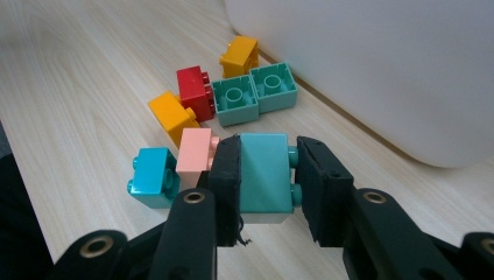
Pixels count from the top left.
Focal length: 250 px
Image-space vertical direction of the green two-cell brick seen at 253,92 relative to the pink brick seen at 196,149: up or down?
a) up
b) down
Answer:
a)
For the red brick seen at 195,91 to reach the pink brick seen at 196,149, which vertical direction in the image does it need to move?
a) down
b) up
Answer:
a)
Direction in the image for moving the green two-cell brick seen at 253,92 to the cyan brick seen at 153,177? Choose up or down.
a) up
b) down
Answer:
b)
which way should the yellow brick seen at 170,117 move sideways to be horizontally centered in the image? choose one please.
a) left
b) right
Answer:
b)
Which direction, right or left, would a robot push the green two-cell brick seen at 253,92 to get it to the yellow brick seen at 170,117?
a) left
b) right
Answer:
a)
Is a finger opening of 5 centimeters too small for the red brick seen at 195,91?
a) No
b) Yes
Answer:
a)
